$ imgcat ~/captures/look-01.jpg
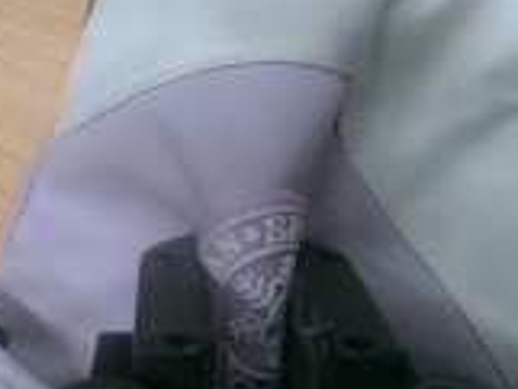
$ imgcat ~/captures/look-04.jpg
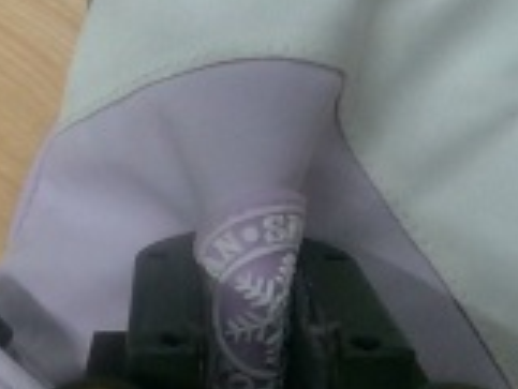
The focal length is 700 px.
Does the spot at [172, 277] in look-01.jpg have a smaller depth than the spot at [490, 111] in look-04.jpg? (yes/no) Yes.
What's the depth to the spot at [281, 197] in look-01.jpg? 8.4cm.
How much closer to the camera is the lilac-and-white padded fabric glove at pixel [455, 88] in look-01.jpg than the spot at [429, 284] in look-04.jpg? 3.0cm.
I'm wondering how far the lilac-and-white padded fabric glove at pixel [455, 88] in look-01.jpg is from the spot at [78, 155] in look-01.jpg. 4.9cm.
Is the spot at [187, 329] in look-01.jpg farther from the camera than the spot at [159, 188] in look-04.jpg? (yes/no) No.
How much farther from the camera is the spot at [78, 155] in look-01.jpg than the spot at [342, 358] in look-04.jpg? 2.1cm.
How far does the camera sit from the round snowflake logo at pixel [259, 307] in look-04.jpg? 8.6cm.
